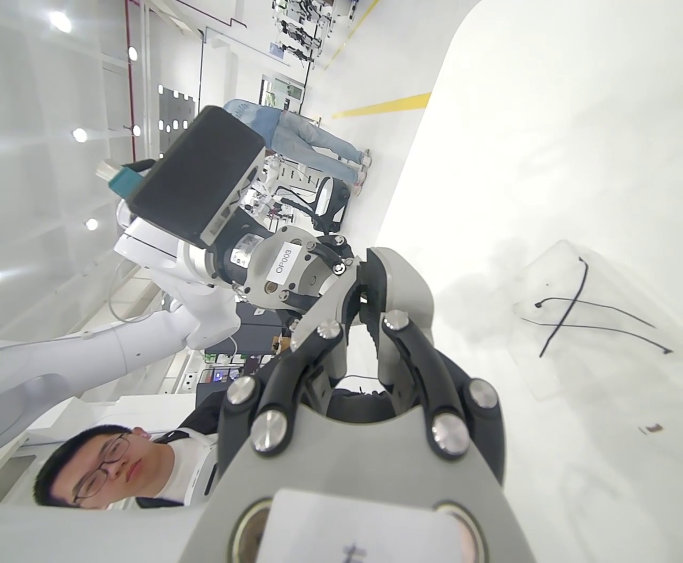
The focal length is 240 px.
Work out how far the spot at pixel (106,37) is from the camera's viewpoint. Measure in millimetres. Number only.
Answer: 4432
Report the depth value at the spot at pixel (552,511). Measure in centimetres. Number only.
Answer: 18.7
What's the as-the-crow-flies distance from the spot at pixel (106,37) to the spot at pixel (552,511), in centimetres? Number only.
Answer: 793.5
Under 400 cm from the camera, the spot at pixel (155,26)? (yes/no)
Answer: No.
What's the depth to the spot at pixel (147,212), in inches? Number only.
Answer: 4.0
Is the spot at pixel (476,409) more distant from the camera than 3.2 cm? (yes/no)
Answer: Yes.
